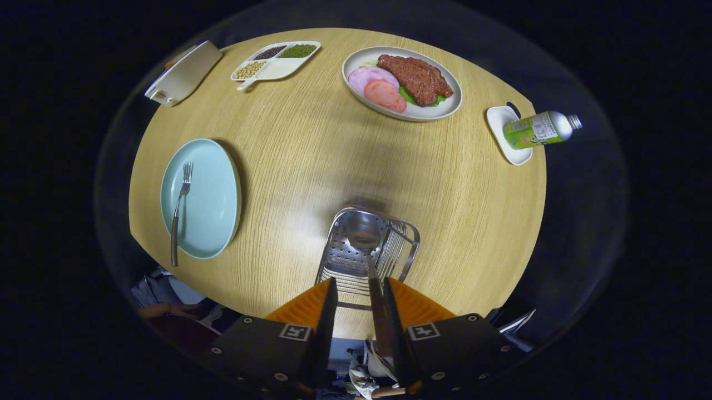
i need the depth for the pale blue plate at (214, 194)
21.3 centimetres
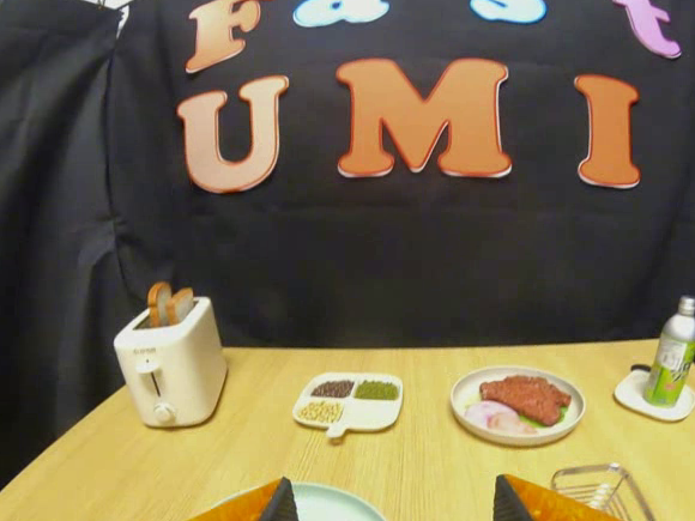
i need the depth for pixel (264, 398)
59.5 centimetres
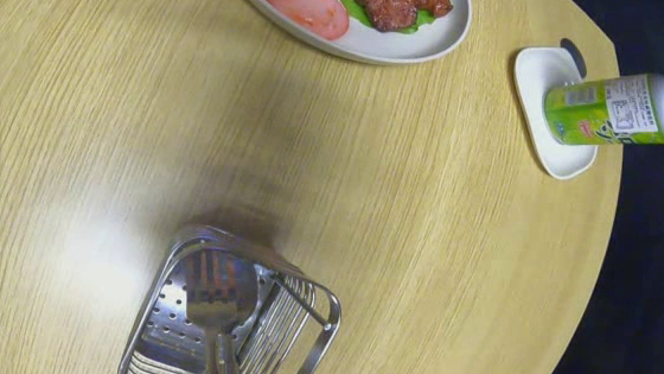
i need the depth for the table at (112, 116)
20.6 centimetres
